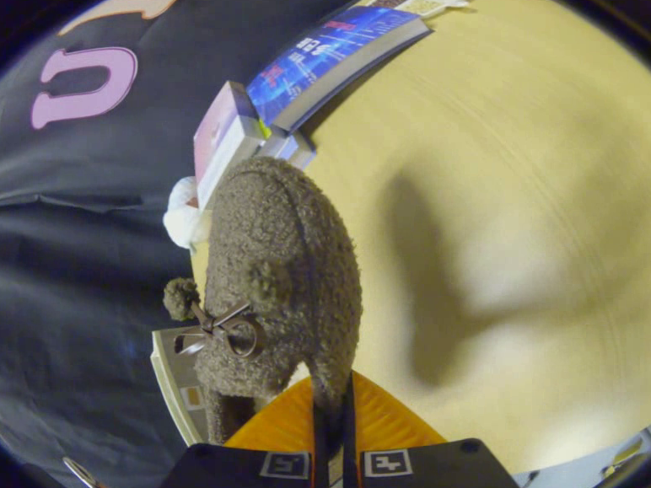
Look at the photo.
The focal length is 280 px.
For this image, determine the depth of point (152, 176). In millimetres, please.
742 mm
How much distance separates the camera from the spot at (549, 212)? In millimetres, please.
165 mm
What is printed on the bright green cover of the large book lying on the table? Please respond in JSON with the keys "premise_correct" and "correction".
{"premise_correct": false, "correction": "The cover of the large book is predominantly blue, not bright green, and it bears light-coloured lettering."}
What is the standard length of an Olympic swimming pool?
Fifty metres.
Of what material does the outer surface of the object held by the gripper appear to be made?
It appears to be made of a fuzzy, textured plush fabric.
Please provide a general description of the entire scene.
A gripper with orange fingers is holding a brown plush object decorated with a bow and small pompoms above a pale yellowish tabletop. Books lie near the edge of the table, and dark fabric bearing a pink letter-shaped cutout is visible on the left. The wide-angle view appears strongly curved, and soft shadows fall across the table.
